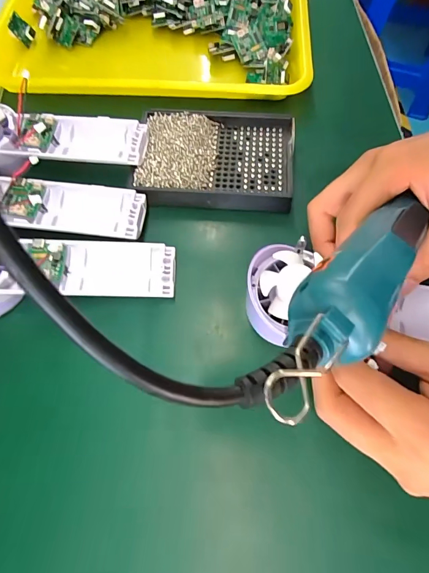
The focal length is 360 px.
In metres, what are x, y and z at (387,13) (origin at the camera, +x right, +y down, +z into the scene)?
(0.519, -0.834, 0.967)

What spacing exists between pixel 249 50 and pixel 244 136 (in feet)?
0.348

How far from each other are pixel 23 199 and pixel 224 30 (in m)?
0.271

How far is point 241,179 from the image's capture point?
29.8 centimetres

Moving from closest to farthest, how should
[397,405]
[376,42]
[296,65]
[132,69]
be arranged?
1. [397,405]
2. [296,65]
3. [132,69]
4. [376,42]

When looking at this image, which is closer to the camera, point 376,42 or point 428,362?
point 428,362

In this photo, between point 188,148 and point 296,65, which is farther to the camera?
point 296,65

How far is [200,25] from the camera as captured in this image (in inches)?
13.96

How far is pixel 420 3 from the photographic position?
1332mm

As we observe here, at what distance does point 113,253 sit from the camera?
276 millimetres

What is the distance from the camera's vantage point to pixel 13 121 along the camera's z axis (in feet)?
0.986

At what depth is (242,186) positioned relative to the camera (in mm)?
296

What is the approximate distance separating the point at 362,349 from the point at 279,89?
27.8 centimetres

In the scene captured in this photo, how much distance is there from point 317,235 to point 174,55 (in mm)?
297

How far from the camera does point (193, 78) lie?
40.5 cm

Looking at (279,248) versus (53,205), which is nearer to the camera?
(279,248)

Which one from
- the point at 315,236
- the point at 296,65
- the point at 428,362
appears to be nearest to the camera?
the point at 428,362

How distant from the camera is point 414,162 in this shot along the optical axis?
0.198m

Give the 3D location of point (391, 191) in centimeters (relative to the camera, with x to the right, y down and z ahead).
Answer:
(10.6, -6.0, 20.7)

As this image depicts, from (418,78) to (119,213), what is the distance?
125.5cm

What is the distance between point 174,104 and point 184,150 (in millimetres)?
88

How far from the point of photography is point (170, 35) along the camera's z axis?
1.210ft

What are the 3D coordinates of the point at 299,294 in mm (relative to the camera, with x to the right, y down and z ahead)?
(32, 1, 135)
